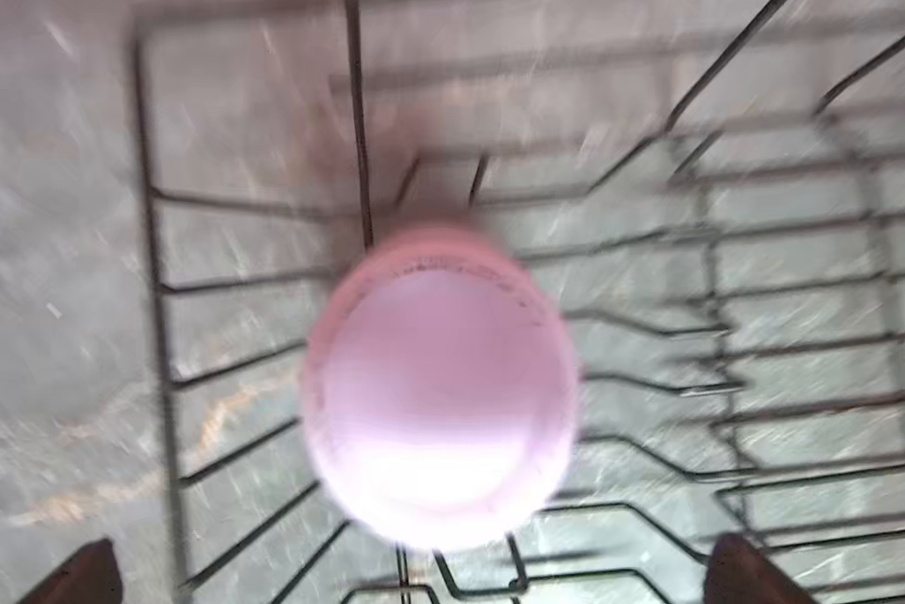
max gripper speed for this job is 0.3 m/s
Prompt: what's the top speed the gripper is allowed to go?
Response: the gripper can go up to 0.3 m/s.

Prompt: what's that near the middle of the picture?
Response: it's a pink, rounded object that looks like an upside-down cup.

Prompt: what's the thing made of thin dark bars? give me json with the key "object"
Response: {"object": "wire rack"}

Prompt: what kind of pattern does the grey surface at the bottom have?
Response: it has a marbled look with pale streaks and some orangey-brown veins.

Prompt: how wide would u say the tumbler at [438, 402] is
I need it in cm.
Response: 6.2 cm

